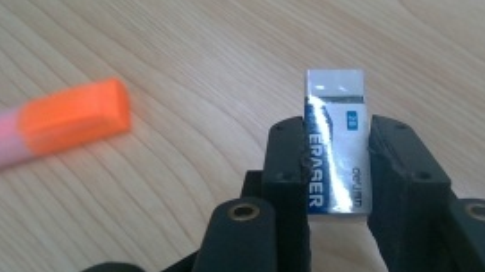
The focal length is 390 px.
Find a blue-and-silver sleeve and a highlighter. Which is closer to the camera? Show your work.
Blue-and-silver sleeve: pixel (333, 147), depth ≈ 9.0 cm
Highlighter: pixel (22, 131), depth ≈ 15.9 cm
Comparison: 9.0 < 15.9
Answer: blue-and-silver sleeve
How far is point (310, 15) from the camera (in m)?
0.19
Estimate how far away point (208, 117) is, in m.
0.17
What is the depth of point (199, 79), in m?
0.18
